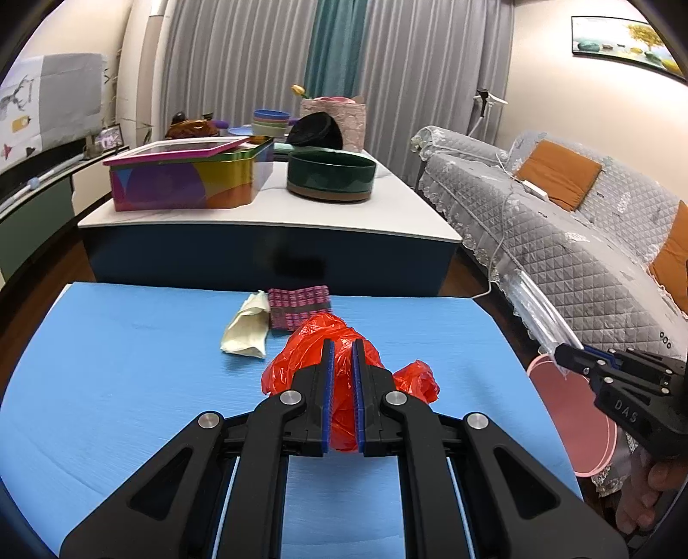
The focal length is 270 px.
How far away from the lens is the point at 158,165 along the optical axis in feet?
0.841

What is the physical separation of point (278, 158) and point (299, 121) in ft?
0.481

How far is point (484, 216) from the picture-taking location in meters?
0.974

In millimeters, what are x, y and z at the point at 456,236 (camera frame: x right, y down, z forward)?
(159, -62, 348)

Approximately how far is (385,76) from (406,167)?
80.3 cm

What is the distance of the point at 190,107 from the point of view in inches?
58.67

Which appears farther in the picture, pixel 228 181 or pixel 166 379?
pixel 228 181

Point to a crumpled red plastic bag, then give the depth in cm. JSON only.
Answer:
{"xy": [310, 344], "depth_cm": 13.5}

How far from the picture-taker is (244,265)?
1.054 ft

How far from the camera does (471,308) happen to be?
14.99 inches

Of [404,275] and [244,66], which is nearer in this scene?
[404,275]

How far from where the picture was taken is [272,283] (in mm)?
341

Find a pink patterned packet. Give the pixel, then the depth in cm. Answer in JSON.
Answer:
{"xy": [299, 305], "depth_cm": 30.7}

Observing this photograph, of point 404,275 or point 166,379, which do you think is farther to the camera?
point 404,275

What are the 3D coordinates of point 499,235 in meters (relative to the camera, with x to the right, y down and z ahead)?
(0.596, -0.173, 0.883)

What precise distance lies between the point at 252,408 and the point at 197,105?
7.352 ft

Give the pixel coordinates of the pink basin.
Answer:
[572, 422]

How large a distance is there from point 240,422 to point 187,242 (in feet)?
0.974

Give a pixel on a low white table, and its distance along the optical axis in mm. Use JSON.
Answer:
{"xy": [267, 215], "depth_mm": 310}

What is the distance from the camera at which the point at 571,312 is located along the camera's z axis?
54.0 cm

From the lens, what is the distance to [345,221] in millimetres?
323

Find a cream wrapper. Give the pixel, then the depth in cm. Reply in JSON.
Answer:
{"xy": [247, 327], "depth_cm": 25.7}

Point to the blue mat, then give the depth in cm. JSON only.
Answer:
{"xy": [129, 366], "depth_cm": 20.7}
